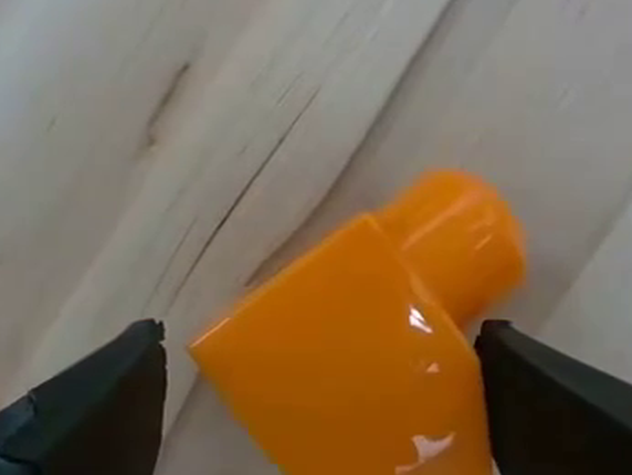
| depth reading for the orange-yellow block at (382, 357) (inches) | 3.8 |
| the orange-yellow block at (382, 357) sideways distance from gripper (inches; positive means right) | 0.3 |
